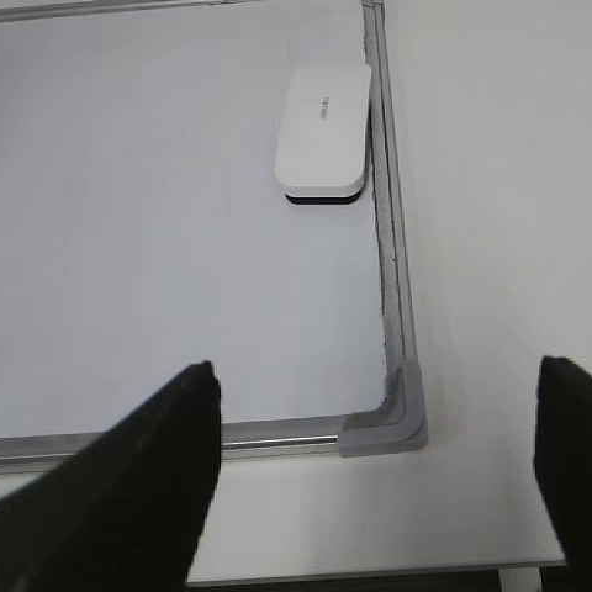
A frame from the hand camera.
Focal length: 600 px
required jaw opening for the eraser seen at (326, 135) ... 6.8 centimetres.
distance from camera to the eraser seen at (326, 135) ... 45.8 centimetres.
